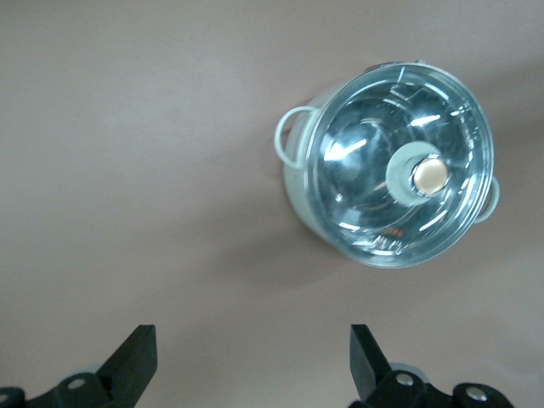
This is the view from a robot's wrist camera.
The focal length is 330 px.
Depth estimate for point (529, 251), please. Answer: 0.600 m
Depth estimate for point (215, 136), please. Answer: 0.480 m
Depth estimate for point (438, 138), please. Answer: 0.425 m
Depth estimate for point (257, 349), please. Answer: 0.543 m
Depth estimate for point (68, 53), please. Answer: 0.433 m
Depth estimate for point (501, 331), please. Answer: 0.619 m
